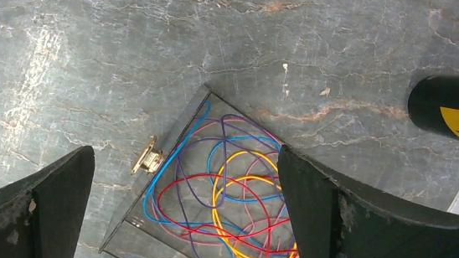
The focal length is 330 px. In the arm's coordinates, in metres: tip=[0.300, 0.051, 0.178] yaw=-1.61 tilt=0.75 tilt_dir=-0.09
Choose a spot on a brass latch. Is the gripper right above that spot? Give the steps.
Brass latch: at (151, 159)
Going straight down, the gripper lands at: (177, 111)
Offset right in the picture ≈ -0.025 m
Offset up in the picture ≈ -0.037 m
Picture right, in the arm's axes = (cos(yaw), sin(yaw)) = (cos(-1.61), sin(-1.61)) = (-0.039, -0.999)
Picture up, in the arm's axes = (-sin(yaw), cos(yaw)) = (0.999, -0.039)
Move = offset right * picture right + offset up * picture up = -0.025 * (-0.039, -0.999) + (-0.037) * (0.999, -0.039) = (-0.036, 0.026) m
New position = tip + move = (0.300, 0.051) + (-0.036, 0.026) = (0.264, 0.077) m
Distance to move = sqrt((-0.036)^2 + 0.026^2) = 0.044 m
Lined up (within 0.02 m)? 0.044 >= 0.02, so no
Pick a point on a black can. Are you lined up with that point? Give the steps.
Black can: at (434, 99)
Going straight down, the gripper lands at: (177, 111)
Offset right in the picture ≈ 0.228 m
Offset up in the picture ≈ 0.011 m
Picture right, in the arm's axes = (cos(yaw), sin(yaw)) = (cos(-1.61), sin(-1.61)) = (-0.039, -0.999)
Picture up, in the arm's axes = (-sin(yaw), cos(yaw)) = (0.999, -0.039)
Move = offset right * picture right + offset up * picture up = 0.228 * (-0.039, -0.999) + 0.011 * (0.999, -0.039) = (0.002, -0.228) m
New position = tip + move = (0.300, 0.051) + (0.002, -0.228) = (0.302, -0.177) m
Distance to move = sqrt(0.002^2 + (-0.228)^2) = 0.228 m
Lined up (within 0.02 m)? 0.228 >= 0.02, so no
